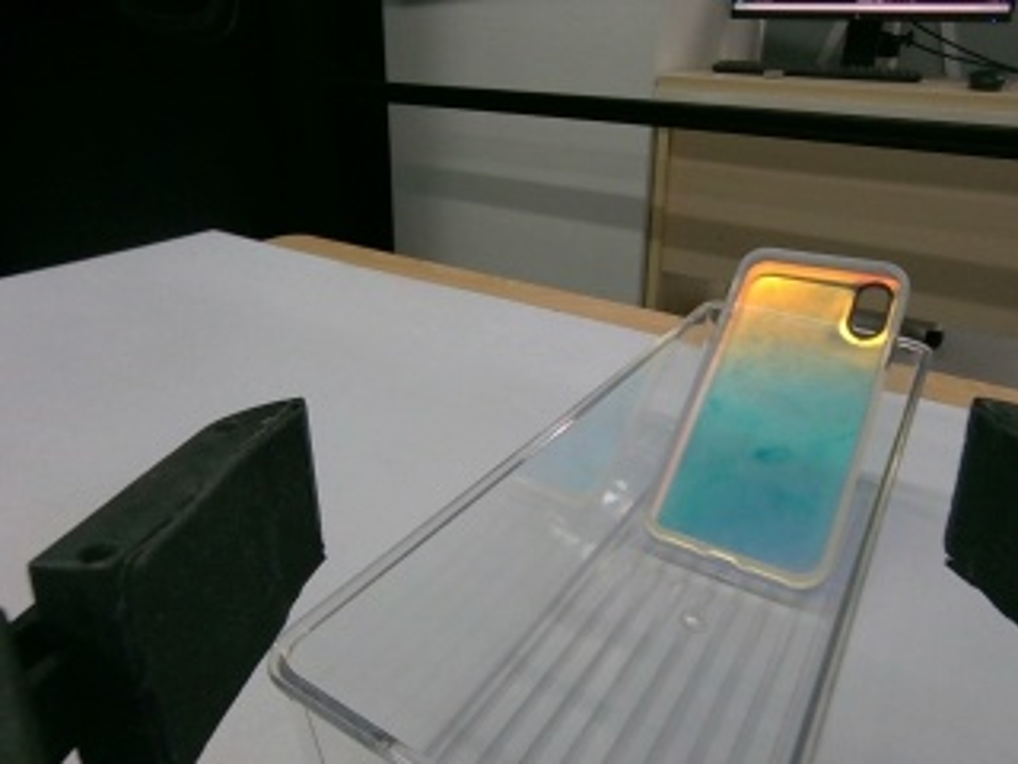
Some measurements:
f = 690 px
A grasp on the phone requires a jaw opening of about 6.8 centimetres.
The photo places the case at (523, 644) at a depth of 22.9 centimetres.
distance from the phone at (761, 466) to the case at (523, 644) is roughly 11.8 centimetres
